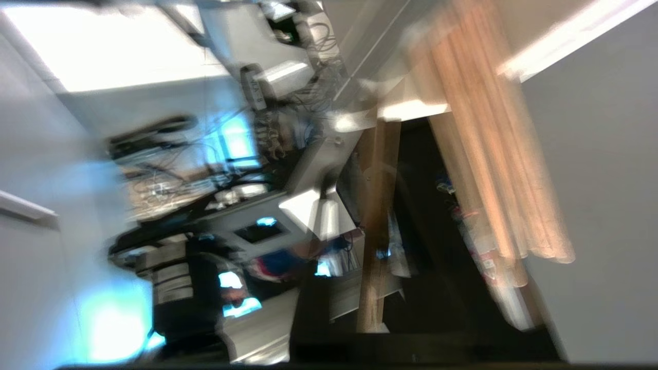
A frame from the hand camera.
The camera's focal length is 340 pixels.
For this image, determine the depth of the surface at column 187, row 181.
171.1 cm

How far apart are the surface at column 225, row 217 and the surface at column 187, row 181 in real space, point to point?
148.8 cm

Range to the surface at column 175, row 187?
168.6 cm

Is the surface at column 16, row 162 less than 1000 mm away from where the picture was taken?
yes

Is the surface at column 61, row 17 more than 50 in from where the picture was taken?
no

